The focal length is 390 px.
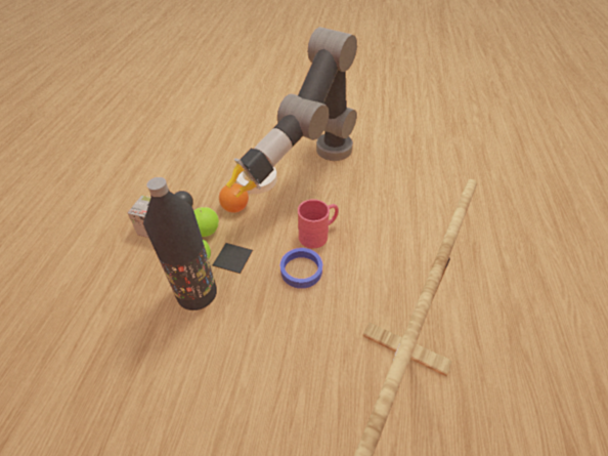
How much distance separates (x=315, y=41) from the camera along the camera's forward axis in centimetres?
90.1

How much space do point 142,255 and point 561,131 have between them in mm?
1254

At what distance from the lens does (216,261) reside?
88.9 cm

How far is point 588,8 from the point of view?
1.902 metres

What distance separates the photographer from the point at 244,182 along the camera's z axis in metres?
1.044

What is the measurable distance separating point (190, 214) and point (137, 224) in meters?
0.327

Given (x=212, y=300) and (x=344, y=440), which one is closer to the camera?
(x=344, y=440)

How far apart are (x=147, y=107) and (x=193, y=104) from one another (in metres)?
0.164

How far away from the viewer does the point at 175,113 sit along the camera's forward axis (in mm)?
1334

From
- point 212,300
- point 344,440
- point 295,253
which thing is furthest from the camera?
point 295,253

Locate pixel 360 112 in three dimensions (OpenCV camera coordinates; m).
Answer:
(0.187, -0.387, 1.320)

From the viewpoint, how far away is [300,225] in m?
0.886

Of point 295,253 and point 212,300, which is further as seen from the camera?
point 295,253

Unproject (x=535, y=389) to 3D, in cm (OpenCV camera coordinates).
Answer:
(39.9, 28.0, 70.3)

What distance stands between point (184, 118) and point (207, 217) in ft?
1.854

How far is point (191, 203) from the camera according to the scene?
3.225ft

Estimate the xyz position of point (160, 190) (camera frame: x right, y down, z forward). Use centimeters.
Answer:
(-22.6, -6.0, 60.2)

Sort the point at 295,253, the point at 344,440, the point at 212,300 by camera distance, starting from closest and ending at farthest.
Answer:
the point at 344,440, the point at 212,300, the point at 295,253

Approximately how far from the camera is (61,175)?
1.110 meters

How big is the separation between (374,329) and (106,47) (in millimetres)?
1731

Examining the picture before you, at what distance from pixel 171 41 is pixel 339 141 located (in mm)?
1128

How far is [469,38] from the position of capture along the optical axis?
1704 mm
